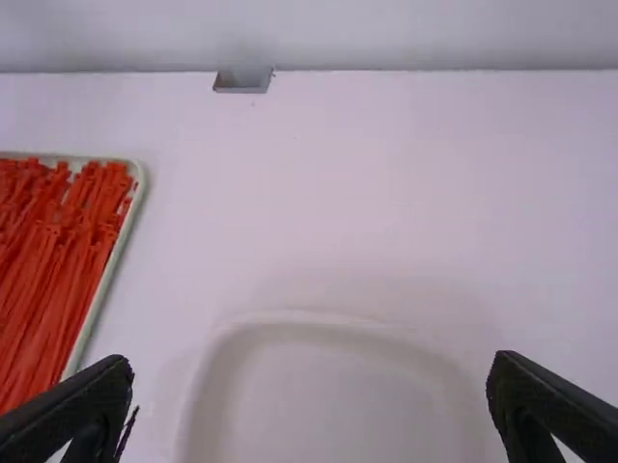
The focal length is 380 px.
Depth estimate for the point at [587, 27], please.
32.5 cm.
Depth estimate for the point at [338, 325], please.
25.4 cm.
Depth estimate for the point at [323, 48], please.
39.5 cm.
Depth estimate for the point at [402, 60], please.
38.9 cm.
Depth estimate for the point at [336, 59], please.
40.5 cm.
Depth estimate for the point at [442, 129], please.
34.3 cm.
